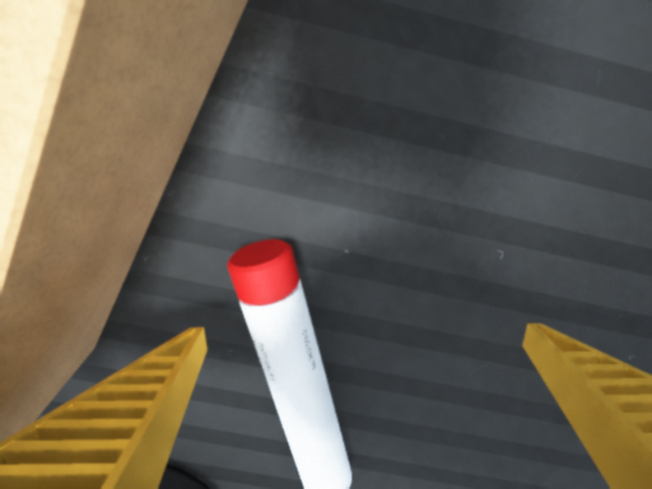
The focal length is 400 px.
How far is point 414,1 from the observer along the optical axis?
0.09 meters

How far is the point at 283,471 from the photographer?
6.07 inches

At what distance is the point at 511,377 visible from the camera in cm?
13.2

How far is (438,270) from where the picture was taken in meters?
0.12

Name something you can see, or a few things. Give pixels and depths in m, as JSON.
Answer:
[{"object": "marker", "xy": [290, 359], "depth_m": 0.109}]

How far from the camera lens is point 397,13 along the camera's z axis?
88 millimetres

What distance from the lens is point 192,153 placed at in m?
0.10

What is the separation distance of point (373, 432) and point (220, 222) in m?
0.09

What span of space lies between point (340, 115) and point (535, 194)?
55mm

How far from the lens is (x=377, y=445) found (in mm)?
147

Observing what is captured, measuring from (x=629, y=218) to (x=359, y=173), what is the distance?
0.07 metres

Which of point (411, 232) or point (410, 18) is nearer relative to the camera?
point (410, 18)

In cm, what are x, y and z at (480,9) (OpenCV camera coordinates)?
(3.4, -5.1, 8.7)

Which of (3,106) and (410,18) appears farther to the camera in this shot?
(410,18)

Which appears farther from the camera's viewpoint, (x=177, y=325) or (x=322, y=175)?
(x=177, y=325)

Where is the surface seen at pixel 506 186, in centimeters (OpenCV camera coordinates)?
(4.7, -1.5, 10.4)

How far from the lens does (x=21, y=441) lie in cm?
6.9

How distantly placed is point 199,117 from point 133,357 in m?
0.08
